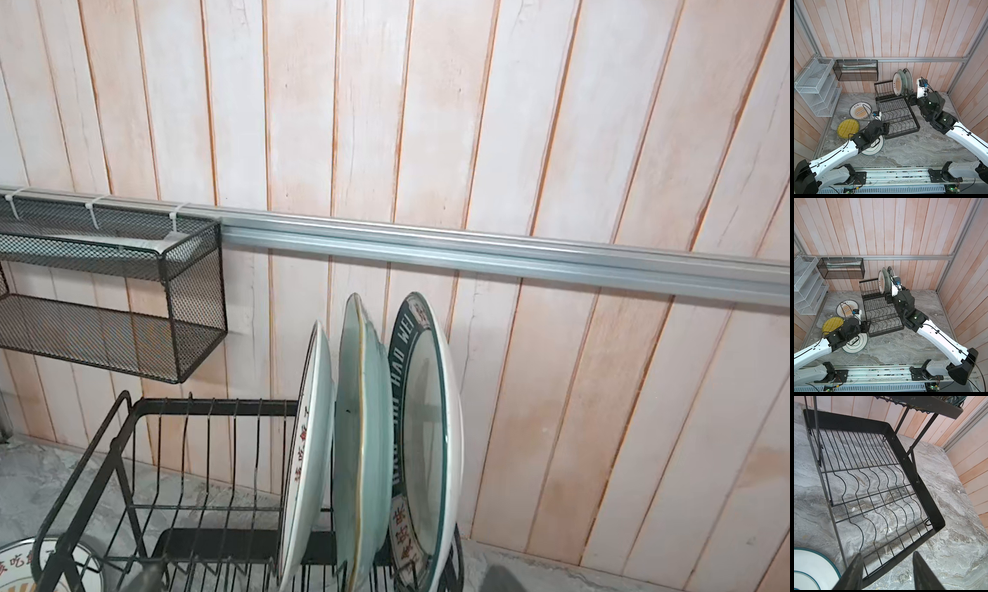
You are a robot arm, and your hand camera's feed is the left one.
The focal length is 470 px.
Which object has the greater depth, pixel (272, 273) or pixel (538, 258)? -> pixel (272, 273)
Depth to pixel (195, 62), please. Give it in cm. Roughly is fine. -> 49
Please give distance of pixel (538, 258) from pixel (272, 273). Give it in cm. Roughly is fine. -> 30
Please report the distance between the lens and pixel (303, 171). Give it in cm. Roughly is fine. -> 52
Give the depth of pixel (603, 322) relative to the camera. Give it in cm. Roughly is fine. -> 54
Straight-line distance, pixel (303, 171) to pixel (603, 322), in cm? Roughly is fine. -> 35
